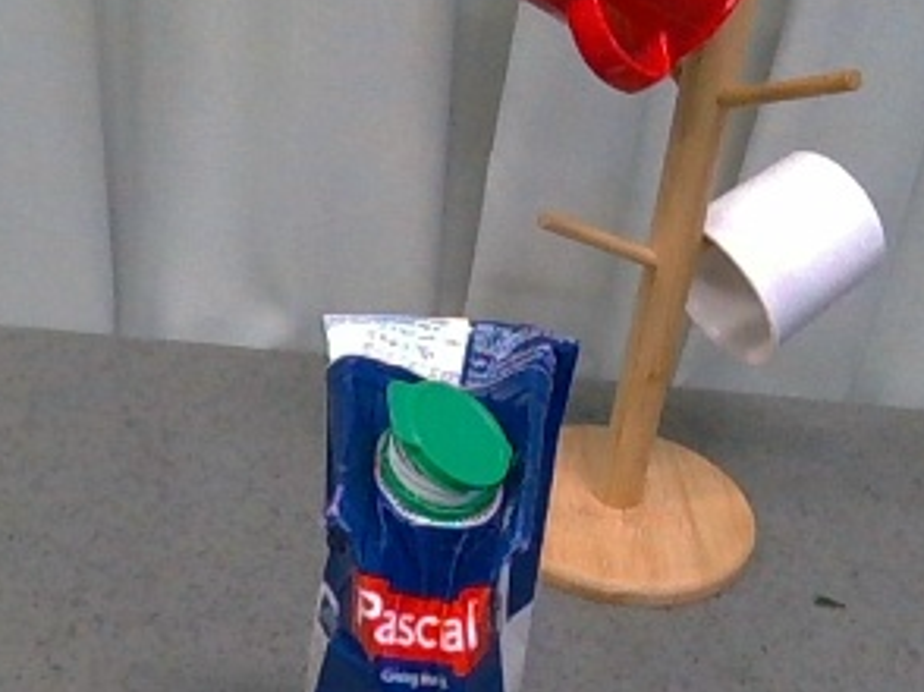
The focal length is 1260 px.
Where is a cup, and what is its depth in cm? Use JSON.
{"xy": [793, 234], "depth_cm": 51.6}
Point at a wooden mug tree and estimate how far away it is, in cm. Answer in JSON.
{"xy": [649, 523], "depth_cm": 58.8}
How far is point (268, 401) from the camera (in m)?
0.685
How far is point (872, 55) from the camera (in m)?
0.597
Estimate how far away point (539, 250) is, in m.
0.670
